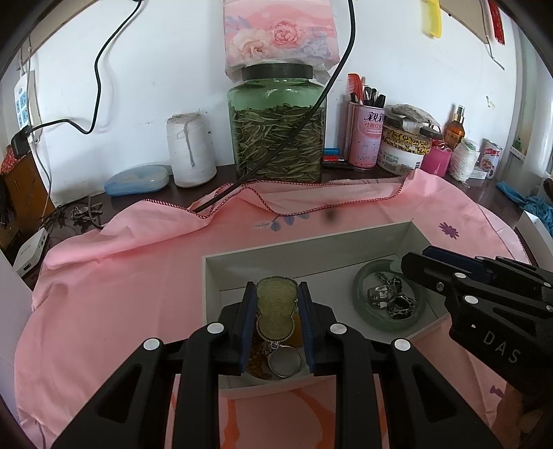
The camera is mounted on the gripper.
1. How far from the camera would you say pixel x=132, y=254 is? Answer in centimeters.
About 20.4 cm.
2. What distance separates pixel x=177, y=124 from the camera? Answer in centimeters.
25.3 cm.
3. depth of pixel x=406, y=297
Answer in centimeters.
Estimated at 14.9 cm.
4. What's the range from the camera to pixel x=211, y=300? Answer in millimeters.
Close to 132 mm.
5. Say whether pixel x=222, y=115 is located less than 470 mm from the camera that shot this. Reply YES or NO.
YES.
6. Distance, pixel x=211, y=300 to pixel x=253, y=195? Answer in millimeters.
Around 138 mm.
